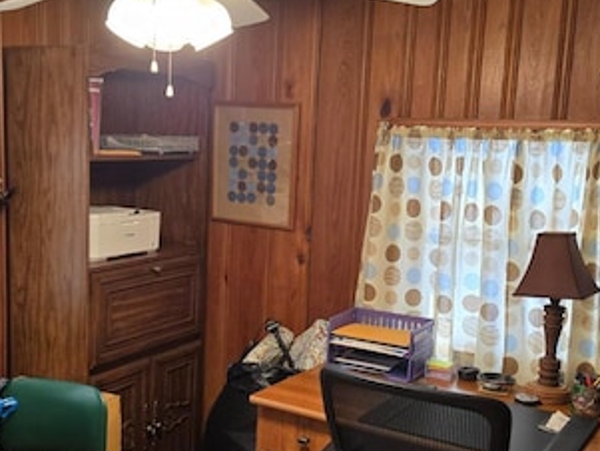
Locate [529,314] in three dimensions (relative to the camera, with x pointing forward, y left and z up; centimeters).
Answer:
(309, -82, -32)

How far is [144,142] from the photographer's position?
3.52 m

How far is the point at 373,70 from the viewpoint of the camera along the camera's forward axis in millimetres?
3371

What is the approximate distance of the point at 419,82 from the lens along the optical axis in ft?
10.8

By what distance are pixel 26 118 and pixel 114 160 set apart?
443 mm

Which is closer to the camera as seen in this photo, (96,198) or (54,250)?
(54,250)

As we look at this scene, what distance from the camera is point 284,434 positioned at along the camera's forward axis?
2.78 m

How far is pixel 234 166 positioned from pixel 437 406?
1.93 meters

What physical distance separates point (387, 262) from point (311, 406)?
32.4 inches

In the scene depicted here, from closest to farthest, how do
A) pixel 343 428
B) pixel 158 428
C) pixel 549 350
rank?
pixel 343 428 → pixel 549 350 → pixel 158 428

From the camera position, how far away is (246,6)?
2.29 meters

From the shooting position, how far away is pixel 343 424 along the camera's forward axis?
2219 millimetres

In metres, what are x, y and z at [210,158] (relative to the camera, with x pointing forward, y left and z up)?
(3.78, 0.41, 0.30)

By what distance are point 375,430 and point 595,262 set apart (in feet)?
3.99

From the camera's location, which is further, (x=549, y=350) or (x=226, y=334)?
(x=226, y=334)

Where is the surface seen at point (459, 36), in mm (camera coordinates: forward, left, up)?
(3200, -587, 697)

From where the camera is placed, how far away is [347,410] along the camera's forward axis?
7.20ft

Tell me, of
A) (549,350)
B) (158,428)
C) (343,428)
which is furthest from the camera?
(158,428)

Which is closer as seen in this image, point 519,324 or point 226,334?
point 519,324

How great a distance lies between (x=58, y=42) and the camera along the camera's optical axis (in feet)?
10.9

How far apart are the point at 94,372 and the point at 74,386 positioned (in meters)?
0.41

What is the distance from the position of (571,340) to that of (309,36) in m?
1.56

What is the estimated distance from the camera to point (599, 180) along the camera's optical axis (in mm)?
2927
